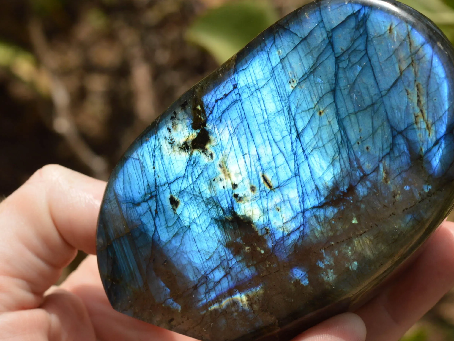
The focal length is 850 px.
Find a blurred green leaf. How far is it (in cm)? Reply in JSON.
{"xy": [231, 26], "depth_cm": 32.0}
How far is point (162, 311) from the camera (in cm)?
22.5
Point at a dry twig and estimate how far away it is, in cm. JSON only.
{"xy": [65, 107], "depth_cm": 38.8}
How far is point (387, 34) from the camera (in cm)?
21.2
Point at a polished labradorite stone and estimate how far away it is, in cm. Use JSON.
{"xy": [290, 176], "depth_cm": 21.8}
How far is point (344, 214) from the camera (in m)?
0.215
